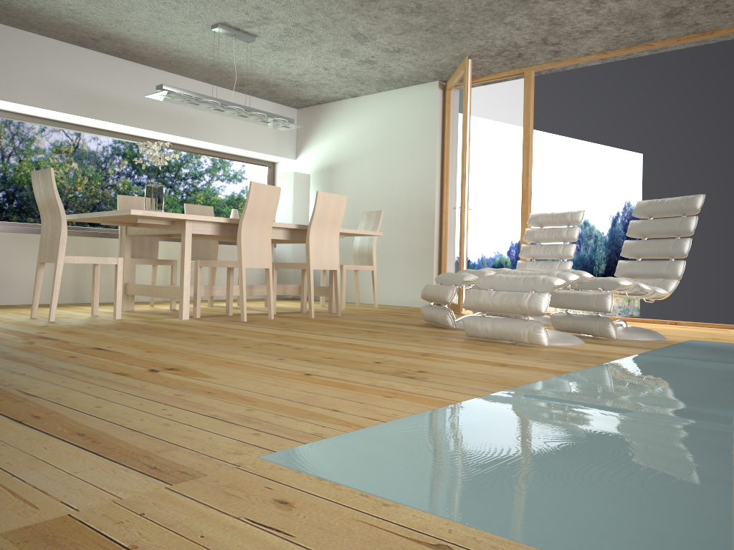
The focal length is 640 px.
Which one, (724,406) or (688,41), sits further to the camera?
(688,41)

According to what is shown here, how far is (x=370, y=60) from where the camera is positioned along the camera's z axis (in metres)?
6.23

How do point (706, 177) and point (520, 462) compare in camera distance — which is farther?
point (706, 177)

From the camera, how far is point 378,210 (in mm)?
6638

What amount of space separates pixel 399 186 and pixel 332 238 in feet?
6.62

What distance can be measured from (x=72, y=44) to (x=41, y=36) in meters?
0.28

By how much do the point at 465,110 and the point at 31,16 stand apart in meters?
3.85

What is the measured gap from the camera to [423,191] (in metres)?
6.91

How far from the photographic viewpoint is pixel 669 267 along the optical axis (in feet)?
13.8

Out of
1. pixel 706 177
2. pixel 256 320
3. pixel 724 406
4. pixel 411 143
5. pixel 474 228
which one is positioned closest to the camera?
pixel 724 406

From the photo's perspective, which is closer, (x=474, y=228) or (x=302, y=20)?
(x=302, y=20)

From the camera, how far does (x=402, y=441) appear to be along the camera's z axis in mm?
1506

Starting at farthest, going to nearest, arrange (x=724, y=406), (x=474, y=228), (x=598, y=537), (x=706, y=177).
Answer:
(x=474, y=228) → (x=706, y=177) → (x=724, y=406) → (x=598, y=537)

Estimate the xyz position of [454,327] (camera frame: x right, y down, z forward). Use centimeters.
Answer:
(60, 49, 437)

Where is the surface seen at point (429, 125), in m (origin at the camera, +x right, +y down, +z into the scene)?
(0.67, -1.41, 6.89)

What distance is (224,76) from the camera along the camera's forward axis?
6.89 m

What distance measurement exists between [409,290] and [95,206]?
11.3 feet

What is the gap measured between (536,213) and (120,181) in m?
4.35

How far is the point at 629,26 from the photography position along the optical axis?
5.19 metres

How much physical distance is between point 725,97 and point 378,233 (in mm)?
3114

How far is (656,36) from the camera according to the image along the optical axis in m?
5.40

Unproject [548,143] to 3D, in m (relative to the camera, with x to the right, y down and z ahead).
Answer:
(1.76, -1.09, 6.16)

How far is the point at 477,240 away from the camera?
24719 mm
